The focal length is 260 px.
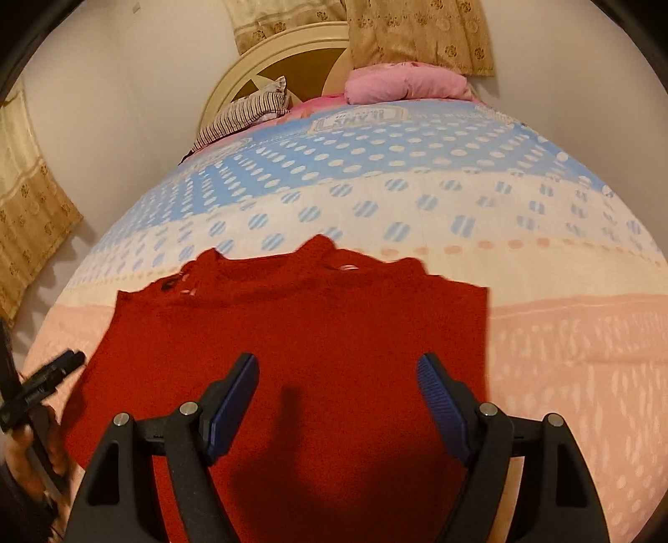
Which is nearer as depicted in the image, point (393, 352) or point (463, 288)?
point (393, 352)

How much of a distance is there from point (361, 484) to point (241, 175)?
0.58 m

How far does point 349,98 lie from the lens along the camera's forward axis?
84.7cm

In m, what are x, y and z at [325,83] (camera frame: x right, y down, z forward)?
(-0.067, -1.192, 1.150)

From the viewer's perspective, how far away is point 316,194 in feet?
1.10

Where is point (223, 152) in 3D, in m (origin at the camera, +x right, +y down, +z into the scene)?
(-0.440, -0.529, 0.832)

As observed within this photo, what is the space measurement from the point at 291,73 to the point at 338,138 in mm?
1125

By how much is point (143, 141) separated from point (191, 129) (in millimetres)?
500

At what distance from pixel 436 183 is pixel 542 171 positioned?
0.671 feet

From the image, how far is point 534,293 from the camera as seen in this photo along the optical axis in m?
0.16

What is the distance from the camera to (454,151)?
0.36 metres

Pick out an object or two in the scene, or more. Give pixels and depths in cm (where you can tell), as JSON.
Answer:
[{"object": "patterned bed sheet", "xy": [563, 356]}, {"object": "cream headboard", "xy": [267, 54]}, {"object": "striped pillow", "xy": [246, 113], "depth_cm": 111.1}, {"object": "pink pillow", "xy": [404, 83], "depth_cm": 75.9}]

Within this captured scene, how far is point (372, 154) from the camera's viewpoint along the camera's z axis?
0.41m

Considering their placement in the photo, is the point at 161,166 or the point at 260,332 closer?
the point at 260,332

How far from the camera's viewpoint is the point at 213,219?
37.2cm

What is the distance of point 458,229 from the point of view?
0.23 m

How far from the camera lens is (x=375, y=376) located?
0.15 meters

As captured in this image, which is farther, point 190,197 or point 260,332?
point 190,197
